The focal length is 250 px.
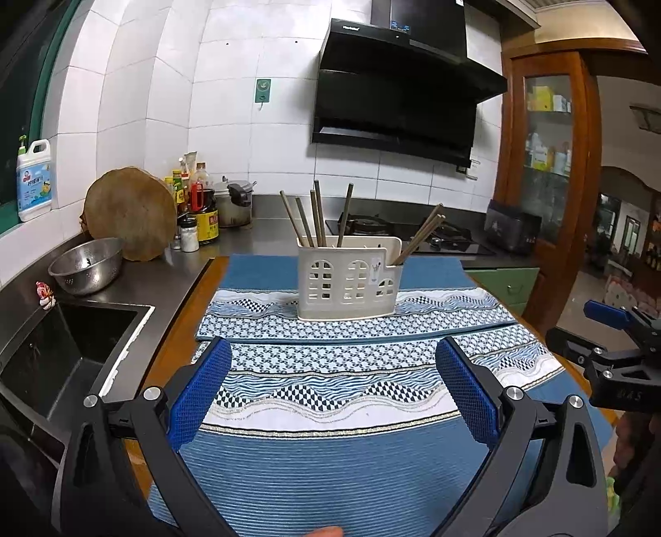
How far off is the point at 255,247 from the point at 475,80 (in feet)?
4.134

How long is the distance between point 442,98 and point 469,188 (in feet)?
1.924

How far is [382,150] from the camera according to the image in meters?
1.155

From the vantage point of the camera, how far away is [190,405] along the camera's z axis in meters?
0.068

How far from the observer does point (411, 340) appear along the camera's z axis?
0.427 meters

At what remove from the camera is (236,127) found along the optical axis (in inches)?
40.50

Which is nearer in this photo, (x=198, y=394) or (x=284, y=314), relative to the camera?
(x=198, y=394)

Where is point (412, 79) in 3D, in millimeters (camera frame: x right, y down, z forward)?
(390, -921, 962)

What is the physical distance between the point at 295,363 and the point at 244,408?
10.8 cm

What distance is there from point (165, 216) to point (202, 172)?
232 millimetres

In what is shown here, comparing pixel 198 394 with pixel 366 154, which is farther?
pixel 366 154

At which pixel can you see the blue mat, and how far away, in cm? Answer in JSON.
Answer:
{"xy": [331, 475], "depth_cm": 20.3}

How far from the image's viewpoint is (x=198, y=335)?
37.8 centimetres

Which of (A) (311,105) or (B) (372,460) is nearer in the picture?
(B) (372,460)

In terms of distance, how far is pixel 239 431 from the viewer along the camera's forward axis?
24.1 cm

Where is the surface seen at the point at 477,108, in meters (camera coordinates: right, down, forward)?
(0.881, -0.972, 1.149)

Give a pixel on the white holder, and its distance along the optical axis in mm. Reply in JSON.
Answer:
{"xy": [349, 285], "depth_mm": 442}

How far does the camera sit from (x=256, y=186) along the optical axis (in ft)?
3.831

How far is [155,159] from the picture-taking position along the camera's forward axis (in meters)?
0.722
